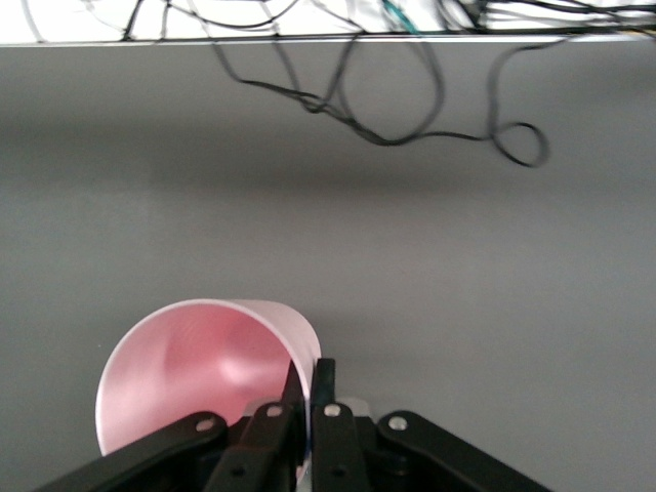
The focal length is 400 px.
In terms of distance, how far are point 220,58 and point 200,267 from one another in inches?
10.79

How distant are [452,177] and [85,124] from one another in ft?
1.610

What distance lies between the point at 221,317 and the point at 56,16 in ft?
1.813

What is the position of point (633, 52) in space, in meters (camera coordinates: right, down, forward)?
(0.373, -0.240, 0.484)

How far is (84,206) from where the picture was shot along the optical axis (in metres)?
0.531

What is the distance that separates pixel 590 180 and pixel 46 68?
2.384ft

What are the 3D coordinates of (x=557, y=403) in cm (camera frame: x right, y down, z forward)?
(28.9, 19.9, 50.2)

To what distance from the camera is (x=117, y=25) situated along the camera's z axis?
52.1 cm

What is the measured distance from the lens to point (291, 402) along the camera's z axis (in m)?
0.127

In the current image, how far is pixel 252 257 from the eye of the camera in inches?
20.46

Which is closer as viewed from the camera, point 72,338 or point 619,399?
point 619,399

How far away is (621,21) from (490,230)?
0.298 meters

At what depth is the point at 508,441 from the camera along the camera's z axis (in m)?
0.507

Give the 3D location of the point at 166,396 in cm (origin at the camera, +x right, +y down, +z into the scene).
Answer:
(-7.7, 7.0, 18.4)

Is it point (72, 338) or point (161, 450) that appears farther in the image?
point (72, 338)

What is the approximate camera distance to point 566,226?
496 mm

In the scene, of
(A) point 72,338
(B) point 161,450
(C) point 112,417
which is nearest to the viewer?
(B) point 161,450

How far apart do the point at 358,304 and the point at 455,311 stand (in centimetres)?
12.5

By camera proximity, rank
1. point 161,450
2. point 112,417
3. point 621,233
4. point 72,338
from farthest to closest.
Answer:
point 72,338 > point 621,233 > point 112,417 > point 161,450

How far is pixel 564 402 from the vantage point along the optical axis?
501 millimetres

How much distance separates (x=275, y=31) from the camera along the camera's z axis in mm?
509

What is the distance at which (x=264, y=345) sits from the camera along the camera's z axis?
0.760ft

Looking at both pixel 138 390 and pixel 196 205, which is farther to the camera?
pixel 196 205
